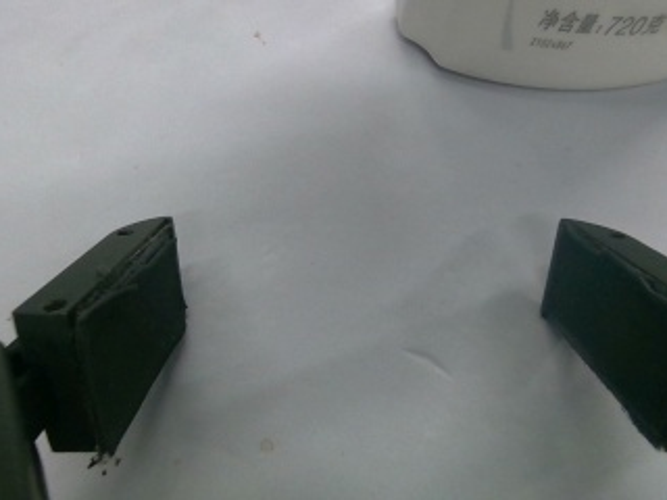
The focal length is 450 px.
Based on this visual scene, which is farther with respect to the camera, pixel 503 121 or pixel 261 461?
pixel 503 121

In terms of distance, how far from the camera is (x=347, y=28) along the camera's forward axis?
0.574ft

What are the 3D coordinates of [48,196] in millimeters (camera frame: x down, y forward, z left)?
(-17, 144, 90)

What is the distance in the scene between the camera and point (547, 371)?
0.115 metres

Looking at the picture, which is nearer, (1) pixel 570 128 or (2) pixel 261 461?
(2) pixel 261 461

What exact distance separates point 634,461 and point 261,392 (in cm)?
9.2

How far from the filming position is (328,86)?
164 millimetres

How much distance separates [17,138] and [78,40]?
4.8cm

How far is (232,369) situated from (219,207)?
51mm

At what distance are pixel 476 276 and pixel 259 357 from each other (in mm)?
66

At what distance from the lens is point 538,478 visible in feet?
0.363

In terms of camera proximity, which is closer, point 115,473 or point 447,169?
point 115,473

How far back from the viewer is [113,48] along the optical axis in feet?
0.563

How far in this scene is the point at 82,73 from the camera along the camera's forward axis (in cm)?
16.6

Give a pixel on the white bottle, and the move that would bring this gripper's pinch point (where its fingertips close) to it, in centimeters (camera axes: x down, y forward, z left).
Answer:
(570, 40), offset (-6.9, 3.2, -6.6)

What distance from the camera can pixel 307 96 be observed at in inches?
6.35

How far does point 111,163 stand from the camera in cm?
14.9

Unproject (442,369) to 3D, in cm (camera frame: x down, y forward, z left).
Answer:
(3.2, 12.1, -2.9)
